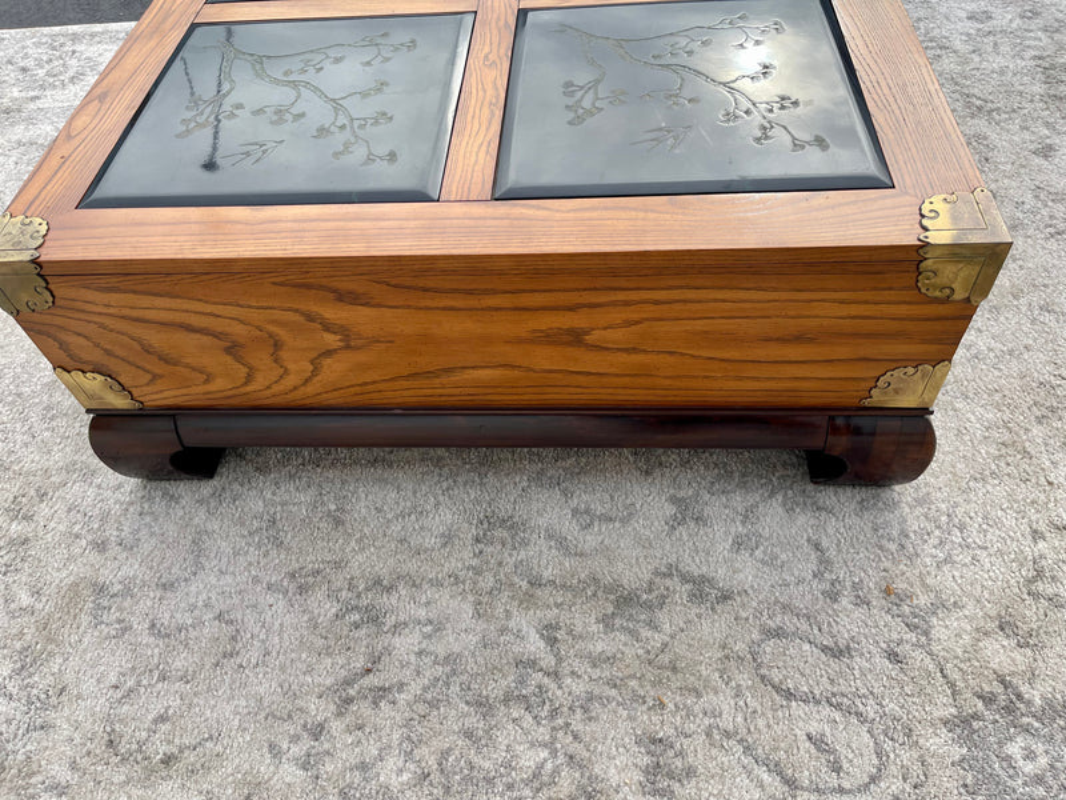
- the brass hardware at column 962, row 246 distance from viewpoint: 99.8 cm
- the spot at column 608, row 500 distance from viewpoint: 124.4 cm
- the dark stained base at column 649, row 431 distance from viewpoint: 119.2 cm
